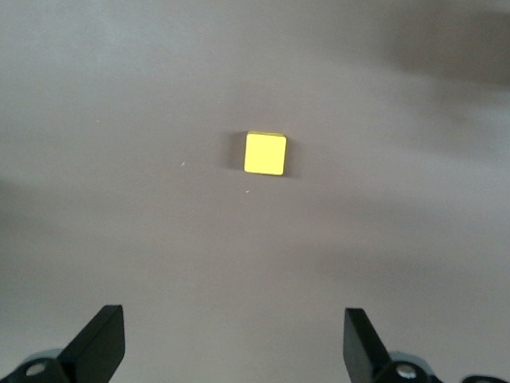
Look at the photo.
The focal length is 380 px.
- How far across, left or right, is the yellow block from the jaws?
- Right 0.7 inches
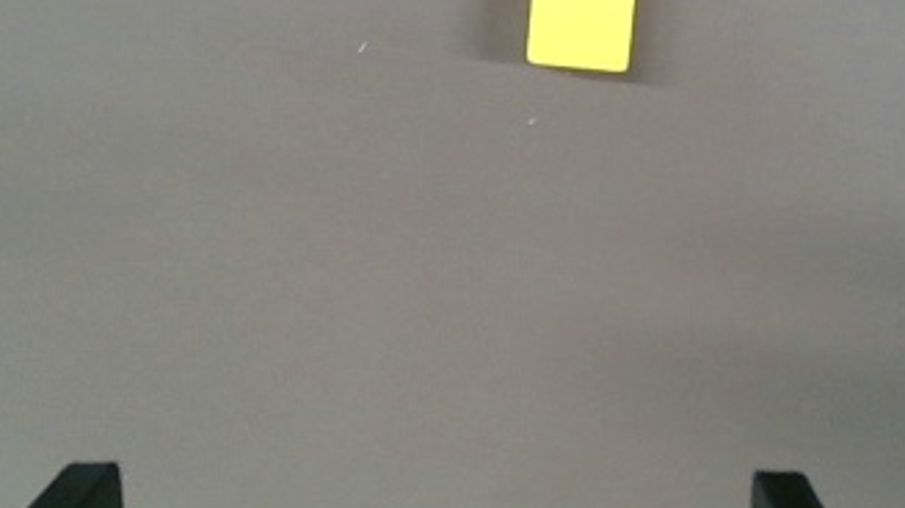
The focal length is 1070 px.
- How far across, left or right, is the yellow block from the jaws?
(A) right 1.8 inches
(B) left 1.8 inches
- A
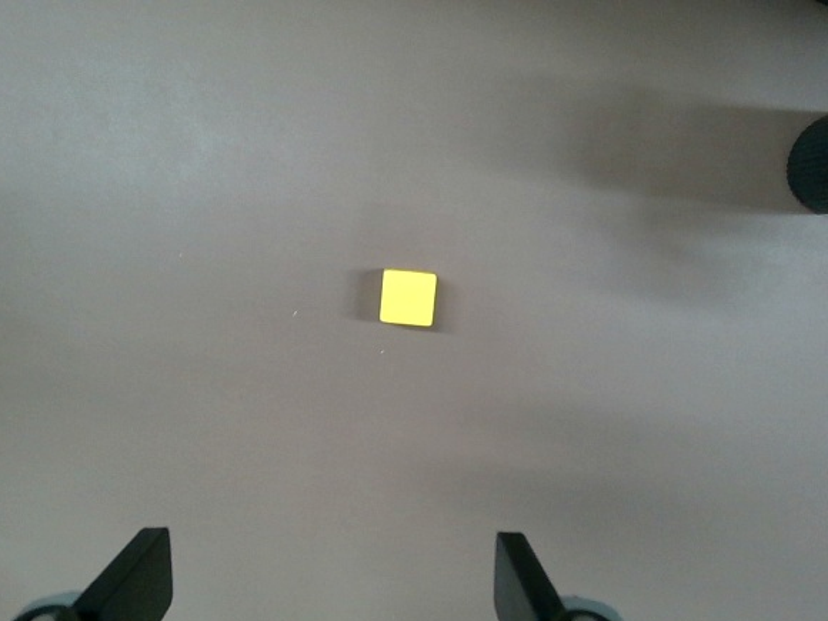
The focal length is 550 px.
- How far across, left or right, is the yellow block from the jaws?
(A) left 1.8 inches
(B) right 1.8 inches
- B
